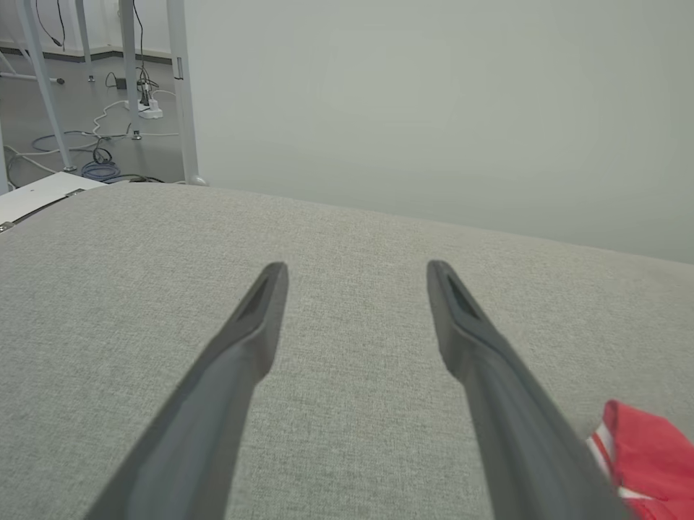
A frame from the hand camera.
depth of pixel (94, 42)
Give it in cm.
205.5 cm
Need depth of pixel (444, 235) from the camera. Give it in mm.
399 mm
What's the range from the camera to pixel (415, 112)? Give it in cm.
57.0 cm
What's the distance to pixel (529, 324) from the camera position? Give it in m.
0.289 m
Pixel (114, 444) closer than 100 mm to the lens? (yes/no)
no
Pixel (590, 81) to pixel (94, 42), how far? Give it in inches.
106.3 in
